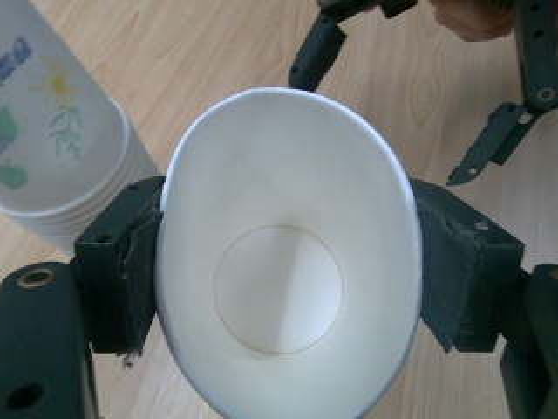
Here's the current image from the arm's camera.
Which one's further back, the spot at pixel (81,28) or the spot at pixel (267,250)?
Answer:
The spot at pixel (81,28) is deeper.
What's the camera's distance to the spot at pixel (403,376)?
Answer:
Depth: 21.0cm.
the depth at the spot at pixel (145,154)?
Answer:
I'd estimate 19.5cm.
